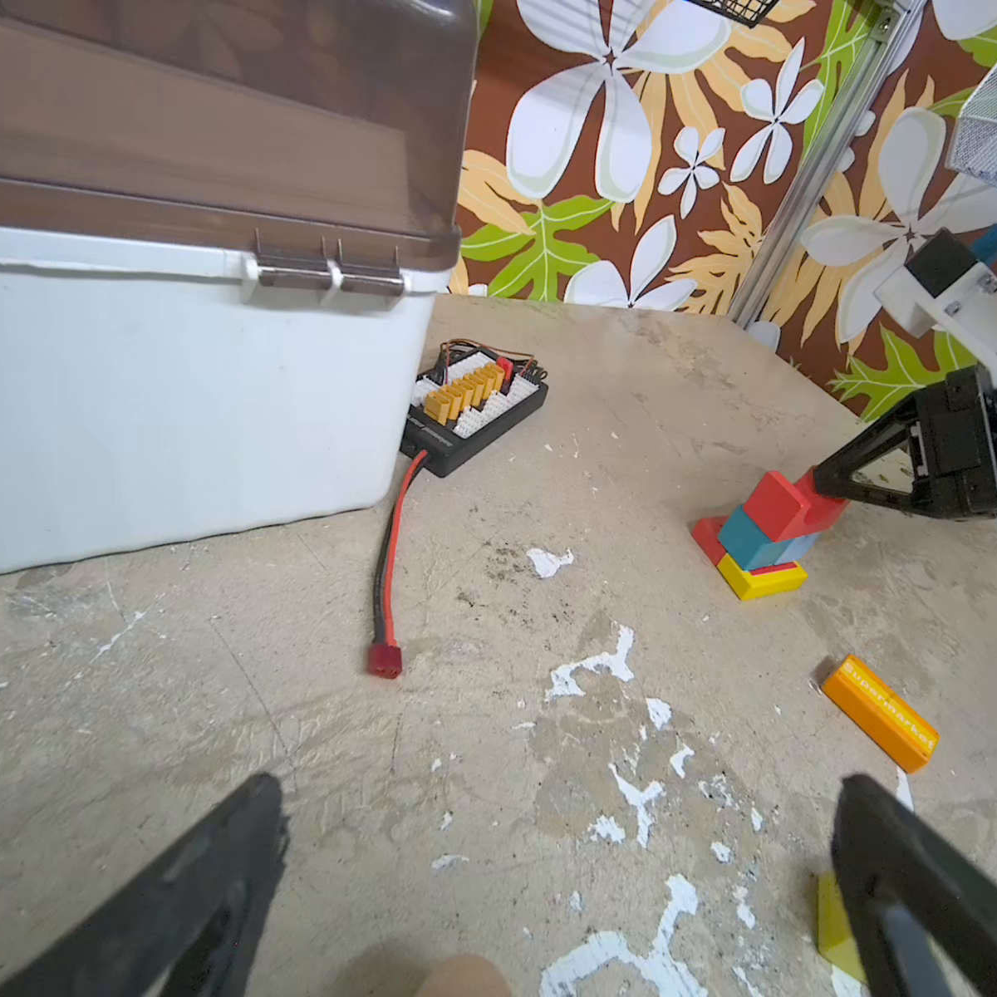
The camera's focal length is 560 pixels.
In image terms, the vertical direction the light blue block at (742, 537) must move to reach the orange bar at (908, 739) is down.
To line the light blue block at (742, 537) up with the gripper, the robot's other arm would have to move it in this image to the left.
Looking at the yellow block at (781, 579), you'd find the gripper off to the left in this shot.
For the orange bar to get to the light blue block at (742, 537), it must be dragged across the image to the left.
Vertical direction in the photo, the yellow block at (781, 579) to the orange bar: down.
